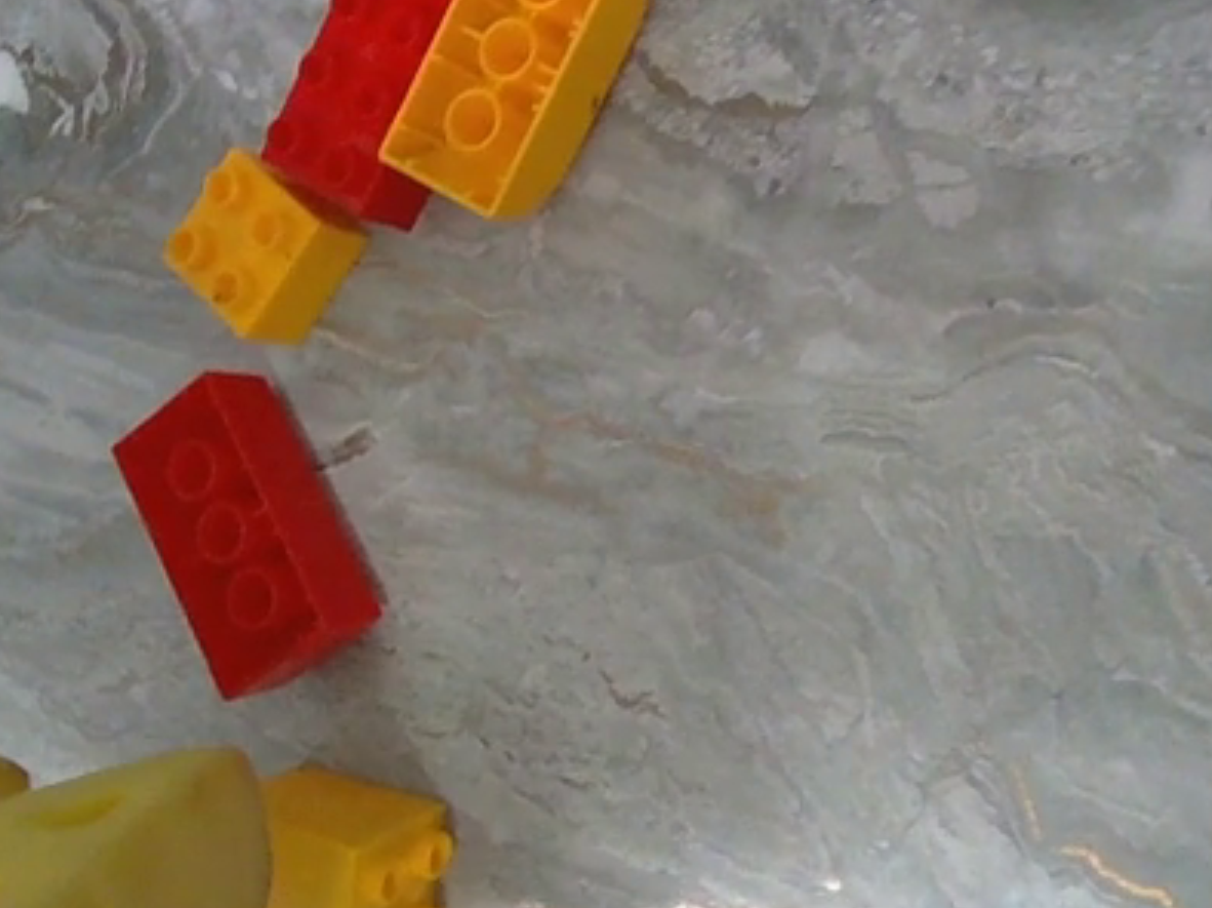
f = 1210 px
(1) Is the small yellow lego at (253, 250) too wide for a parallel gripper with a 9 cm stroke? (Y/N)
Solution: N
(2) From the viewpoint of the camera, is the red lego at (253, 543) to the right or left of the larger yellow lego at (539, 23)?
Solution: left
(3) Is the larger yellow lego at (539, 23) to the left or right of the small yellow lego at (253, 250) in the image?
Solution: right
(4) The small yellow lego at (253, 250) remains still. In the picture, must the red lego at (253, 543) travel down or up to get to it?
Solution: up
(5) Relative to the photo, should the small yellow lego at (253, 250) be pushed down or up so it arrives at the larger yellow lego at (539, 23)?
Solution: up
